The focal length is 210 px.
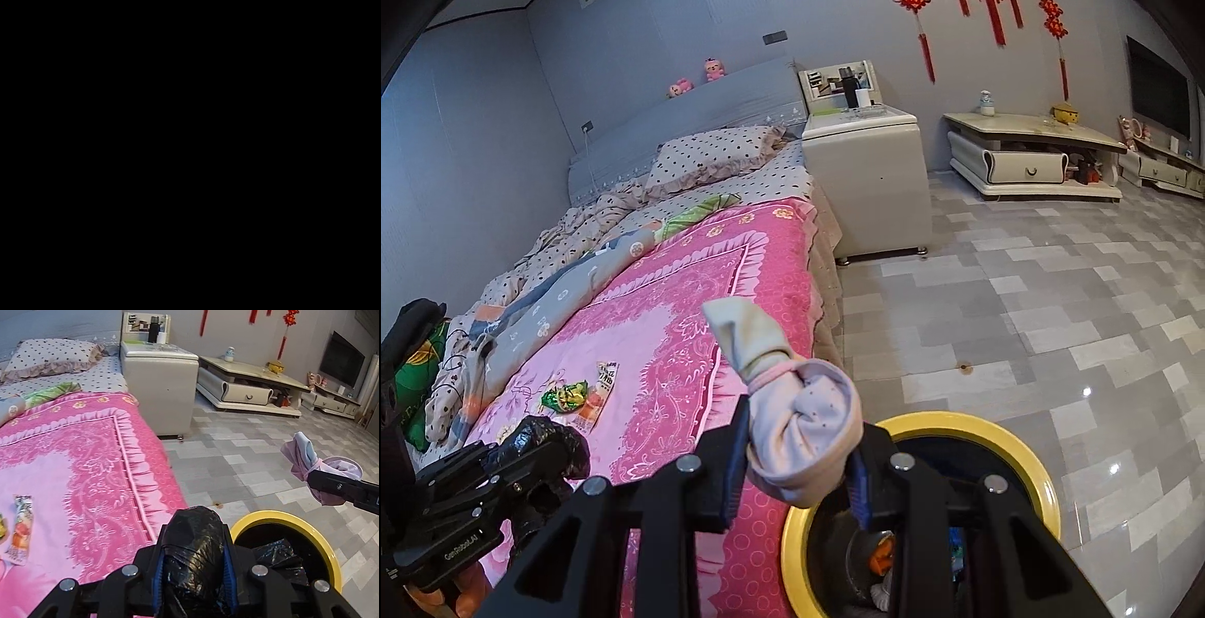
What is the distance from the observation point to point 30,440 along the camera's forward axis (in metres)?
0.452

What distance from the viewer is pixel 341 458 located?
0.593ft

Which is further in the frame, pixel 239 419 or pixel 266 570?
pixel 239 419

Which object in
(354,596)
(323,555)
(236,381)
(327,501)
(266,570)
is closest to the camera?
(266,570)

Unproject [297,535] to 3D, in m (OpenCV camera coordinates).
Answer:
(0.247, 0.162, 0.413)

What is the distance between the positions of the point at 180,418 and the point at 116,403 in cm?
79.5

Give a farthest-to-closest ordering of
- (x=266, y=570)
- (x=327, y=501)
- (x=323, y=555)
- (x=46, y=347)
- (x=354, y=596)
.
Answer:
(x=46, y=347), (x=354, y=596), (x=323, y=555), (x=327, y=501), (x=266, y=570)

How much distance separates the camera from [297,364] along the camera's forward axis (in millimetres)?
2747

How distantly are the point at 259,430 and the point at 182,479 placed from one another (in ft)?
3.561

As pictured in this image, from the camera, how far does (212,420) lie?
1867mm

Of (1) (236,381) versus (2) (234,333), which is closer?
(1) (236,381)

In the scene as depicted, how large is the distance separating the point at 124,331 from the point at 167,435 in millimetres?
1146

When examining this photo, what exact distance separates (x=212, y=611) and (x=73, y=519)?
11.31 inches

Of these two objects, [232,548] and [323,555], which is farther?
[323,555]

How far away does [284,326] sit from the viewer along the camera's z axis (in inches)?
89.42

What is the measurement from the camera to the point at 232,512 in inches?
40.35

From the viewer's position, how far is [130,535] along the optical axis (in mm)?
280

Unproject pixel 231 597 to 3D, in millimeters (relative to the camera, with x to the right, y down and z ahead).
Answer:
(16, 51, 67)

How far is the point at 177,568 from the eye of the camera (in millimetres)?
82

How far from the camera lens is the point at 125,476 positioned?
1.244 feet

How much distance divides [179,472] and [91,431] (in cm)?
76.5

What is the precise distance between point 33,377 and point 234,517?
1.652 meters

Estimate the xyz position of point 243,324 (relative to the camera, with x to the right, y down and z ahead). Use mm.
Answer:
(660, -1762, 2146)
